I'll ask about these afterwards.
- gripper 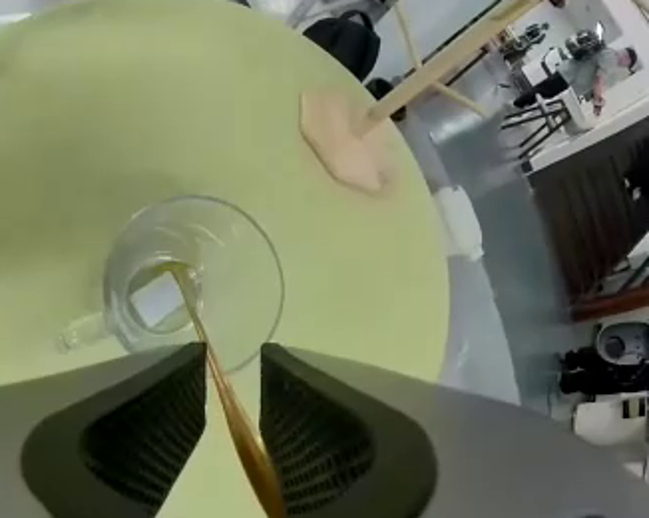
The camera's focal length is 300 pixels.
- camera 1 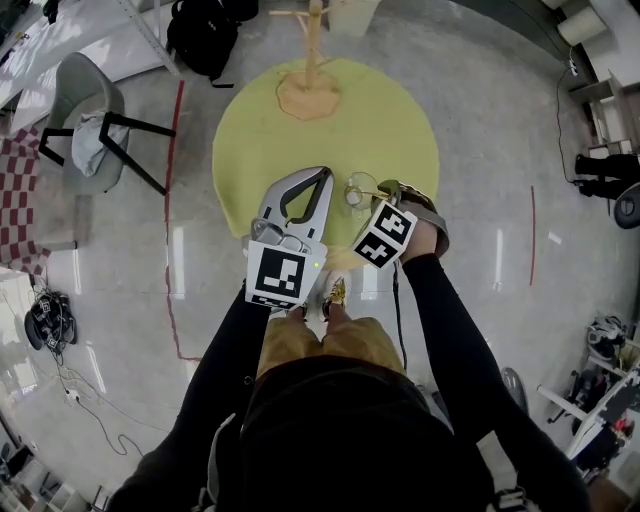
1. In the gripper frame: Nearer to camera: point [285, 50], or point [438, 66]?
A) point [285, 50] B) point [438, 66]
B)
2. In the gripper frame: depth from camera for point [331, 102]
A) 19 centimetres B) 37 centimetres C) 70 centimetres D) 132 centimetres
B)
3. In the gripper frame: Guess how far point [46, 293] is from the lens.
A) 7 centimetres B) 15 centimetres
B)
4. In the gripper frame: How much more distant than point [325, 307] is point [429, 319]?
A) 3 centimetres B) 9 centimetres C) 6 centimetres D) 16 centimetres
B)
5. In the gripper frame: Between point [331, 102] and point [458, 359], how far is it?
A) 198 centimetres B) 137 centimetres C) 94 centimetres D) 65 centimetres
B)
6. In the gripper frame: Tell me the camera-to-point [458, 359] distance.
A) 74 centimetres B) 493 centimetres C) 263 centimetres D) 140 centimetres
D)
